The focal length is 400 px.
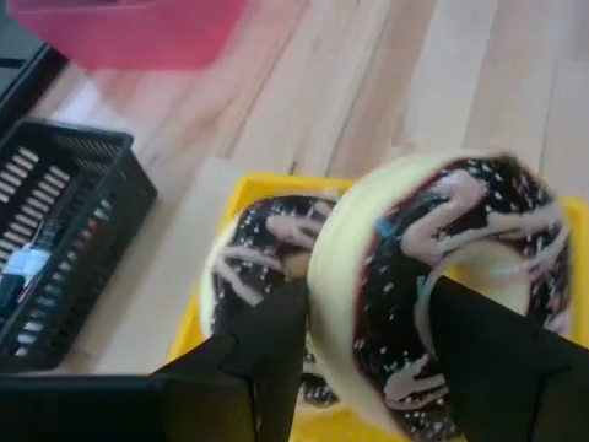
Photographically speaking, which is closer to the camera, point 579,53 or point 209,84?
point 579,53

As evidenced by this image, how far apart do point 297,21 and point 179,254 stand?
0.22 meters

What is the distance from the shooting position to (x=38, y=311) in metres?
0.23

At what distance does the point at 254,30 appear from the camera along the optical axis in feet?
1.17

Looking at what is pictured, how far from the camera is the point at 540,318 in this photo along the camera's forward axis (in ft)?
0.33

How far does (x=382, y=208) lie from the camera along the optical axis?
0.301 ft

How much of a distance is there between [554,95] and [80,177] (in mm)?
343

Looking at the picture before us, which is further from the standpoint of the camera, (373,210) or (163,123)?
(163,123)

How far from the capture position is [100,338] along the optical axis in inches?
10.12

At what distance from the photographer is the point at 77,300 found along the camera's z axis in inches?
9.91

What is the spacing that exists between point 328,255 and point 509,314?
0.04 m

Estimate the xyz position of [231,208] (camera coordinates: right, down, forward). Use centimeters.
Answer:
(-3.0, -0.6, 19.5)

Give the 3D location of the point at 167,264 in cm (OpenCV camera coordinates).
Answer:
(-8.1, 2.8, 26.7)

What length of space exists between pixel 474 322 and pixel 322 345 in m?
0.04

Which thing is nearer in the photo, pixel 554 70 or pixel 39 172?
pixel 554 70

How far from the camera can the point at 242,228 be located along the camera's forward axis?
0.15m

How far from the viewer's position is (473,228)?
91 mm
